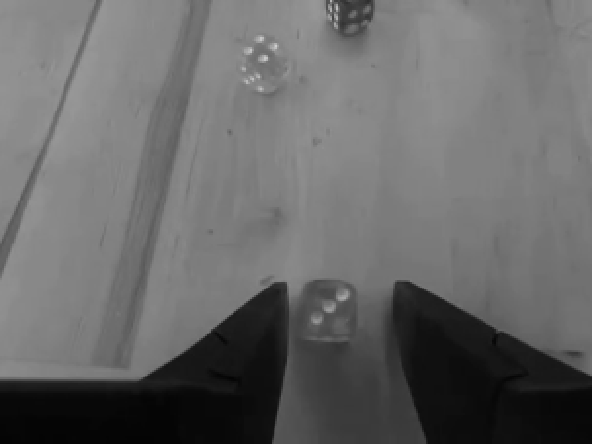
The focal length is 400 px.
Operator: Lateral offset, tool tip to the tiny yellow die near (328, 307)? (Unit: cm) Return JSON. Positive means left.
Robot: {"left_cm": 0.4}
